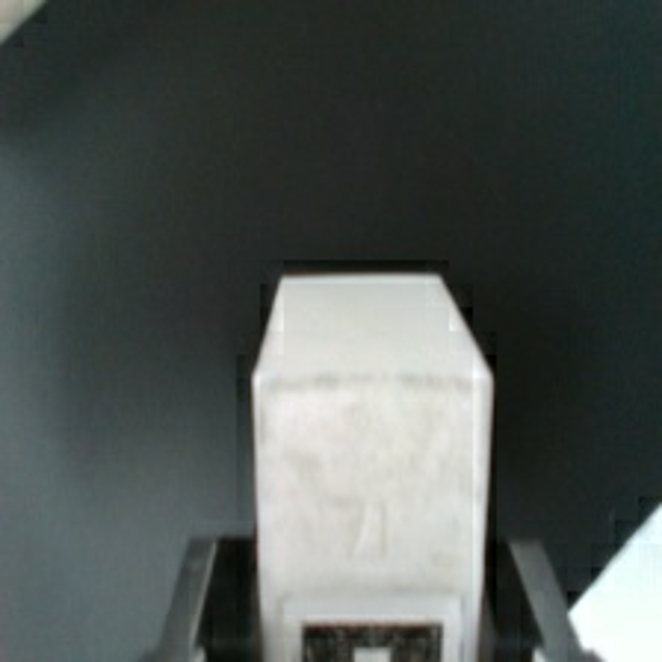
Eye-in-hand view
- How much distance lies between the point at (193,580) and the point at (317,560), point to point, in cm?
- 2.5 cm
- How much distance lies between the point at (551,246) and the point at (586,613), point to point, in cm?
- 4.9 cm
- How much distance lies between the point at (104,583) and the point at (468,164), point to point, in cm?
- 9.4 cm
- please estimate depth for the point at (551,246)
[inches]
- 3.8 in
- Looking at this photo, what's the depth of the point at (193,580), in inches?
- 3.0 in
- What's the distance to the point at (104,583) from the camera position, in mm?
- 105 mm
